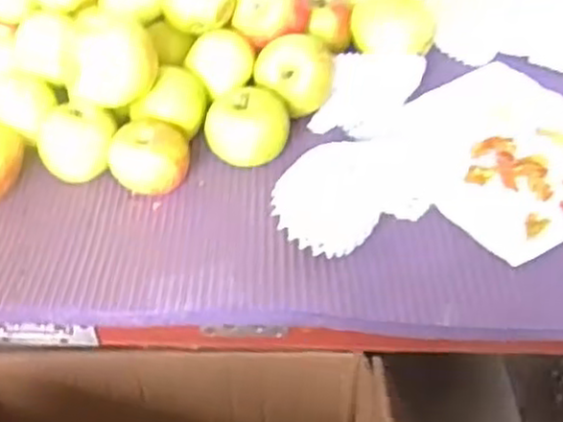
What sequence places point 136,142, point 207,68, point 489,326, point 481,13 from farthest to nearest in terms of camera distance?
point 481,13 > point 207,68 > point 136,142 > point 489,326

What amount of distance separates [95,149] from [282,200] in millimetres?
162

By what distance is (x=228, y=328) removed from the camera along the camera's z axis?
516 millimetres

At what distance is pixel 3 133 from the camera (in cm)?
53.7

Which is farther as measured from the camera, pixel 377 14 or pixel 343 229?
pixel 377 14

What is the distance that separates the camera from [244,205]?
0.548m

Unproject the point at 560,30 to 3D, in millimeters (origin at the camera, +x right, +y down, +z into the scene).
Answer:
(227, -150, 650)

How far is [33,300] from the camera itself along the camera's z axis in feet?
1.565

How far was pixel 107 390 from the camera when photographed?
71.0 centimetres

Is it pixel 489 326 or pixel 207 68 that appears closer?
pixel 489 326

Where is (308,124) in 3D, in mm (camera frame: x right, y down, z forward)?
(20, -71, 611)

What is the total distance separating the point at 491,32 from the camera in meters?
0.668

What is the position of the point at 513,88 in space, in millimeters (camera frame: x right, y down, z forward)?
(188, -101, 641)

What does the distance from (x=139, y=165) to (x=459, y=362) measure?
0.524 m

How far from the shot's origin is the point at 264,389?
0.701 m

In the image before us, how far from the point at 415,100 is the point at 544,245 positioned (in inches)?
6.47

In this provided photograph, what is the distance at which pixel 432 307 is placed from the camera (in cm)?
49.0

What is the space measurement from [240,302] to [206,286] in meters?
0.028

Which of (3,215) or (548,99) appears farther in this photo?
(548,99)

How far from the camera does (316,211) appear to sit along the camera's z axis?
1.667 ft

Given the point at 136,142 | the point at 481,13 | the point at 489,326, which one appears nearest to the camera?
the point at 489,326

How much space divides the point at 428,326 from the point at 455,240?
72mm

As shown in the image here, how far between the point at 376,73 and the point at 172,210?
0.208m
